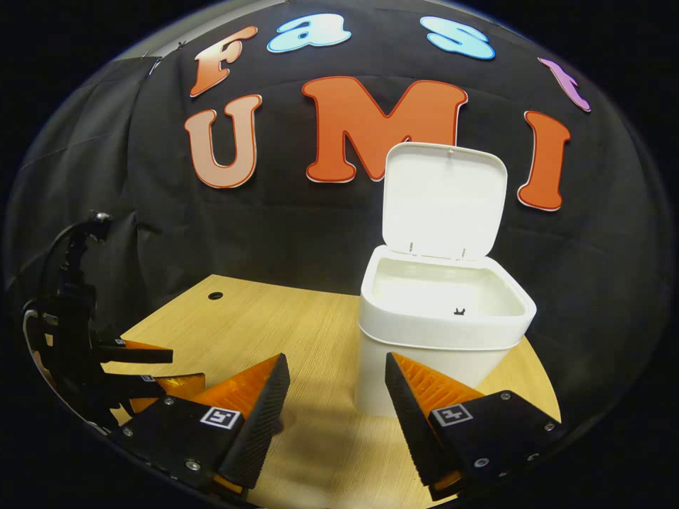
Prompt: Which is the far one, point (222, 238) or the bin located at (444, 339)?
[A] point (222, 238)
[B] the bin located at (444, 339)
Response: A

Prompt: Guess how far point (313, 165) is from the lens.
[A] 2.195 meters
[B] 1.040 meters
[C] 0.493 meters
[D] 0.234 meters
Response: C

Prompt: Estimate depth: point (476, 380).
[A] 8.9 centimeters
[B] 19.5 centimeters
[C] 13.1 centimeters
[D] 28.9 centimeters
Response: B

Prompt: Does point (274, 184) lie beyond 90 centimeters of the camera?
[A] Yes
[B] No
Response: B

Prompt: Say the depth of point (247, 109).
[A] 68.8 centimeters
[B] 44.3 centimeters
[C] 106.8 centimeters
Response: B

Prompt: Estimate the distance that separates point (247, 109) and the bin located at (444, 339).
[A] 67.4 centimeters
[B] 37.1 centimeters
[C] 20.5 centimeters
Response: A

